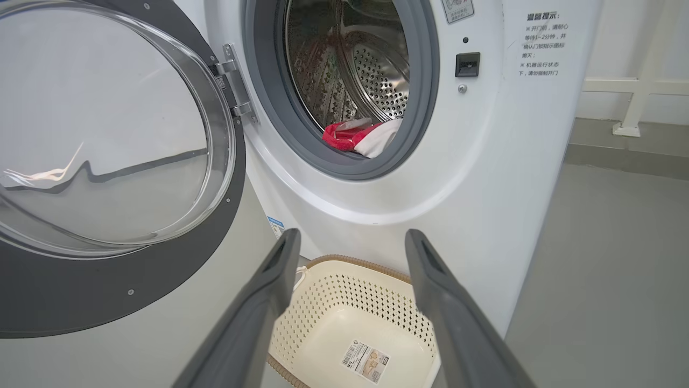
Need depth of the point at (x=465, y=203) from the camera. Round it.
32 centimetres.
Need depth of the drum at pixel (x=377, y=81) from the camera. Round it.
64 centimetres.
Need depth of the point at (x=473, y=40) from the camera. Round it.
24 centimetres.
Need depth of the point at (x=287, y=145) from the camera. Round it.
50 centimetres.
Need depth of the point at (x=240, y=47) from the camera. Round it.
43 centimetres.
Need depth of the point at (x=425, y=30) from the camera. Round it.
26 centimetres.
